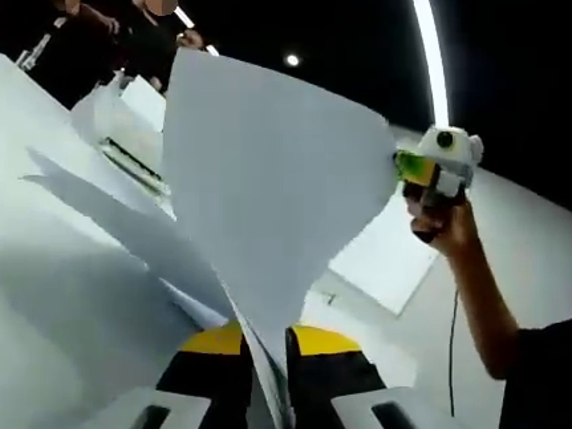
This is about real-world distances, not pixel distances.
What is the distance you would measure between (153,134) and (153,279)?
2.036 ft

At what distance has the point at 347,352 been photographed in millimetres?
82

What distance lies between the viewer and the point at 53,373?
7.2 cm

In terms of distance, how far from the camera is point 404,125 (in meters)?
3.160

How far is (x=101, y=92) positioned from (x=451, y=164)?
80.9 centimetres

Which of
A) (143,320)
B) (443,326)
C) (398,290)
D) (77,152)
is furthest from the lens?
(398,290)

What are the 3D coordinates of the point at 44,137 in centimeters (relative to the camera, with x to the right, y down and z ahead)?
(-37.8, -11.5, 30.8)

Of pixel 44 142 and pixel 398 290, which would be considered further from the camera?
pixel 398 290

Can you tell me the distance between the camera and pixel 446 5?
1456mm

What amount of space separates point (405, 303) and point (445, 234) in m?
2.199

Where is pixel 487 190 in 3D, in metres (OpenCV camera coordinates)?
(1.975, -0.193, 2.224)

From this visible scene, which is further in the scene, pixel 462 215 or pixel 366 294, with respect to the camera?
pixel 366 294

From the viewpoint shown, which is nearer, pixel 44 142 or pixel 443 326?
pixel 44 142

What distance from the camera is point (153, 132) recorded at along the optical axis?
0.723 metres

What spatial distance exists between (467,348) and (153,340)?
2446mm

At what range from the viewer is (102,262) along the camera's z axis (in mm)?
194

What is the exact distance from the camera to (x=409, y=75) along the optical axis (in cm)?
246.7

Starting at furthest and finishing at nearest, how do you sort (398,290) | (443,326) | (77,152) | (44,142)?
(398,290) > (443,326) > (77,152) > (44,142)

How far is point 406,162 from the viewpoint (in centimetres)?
22.8

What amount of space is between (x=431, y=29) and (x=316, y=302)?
189.0 centimetres

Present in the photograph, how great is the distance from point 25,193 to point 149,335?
0.160m

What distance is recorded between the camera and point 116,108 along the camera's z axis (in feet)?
2.021

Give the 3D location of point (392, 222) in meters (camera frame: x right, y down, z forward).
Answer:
(1.043, 0.087, 2.633)
